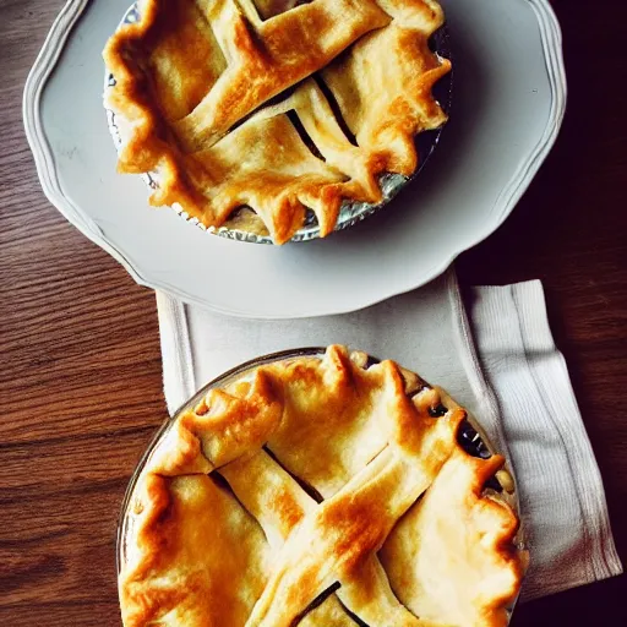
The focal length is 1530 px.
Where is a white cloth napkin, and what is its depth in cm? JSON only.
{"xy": [473, 374], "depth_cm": 87.3}
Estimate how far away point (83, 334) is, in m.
0.871
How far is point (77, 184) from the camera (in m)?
0.883
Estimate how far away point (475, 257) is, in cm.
88.7
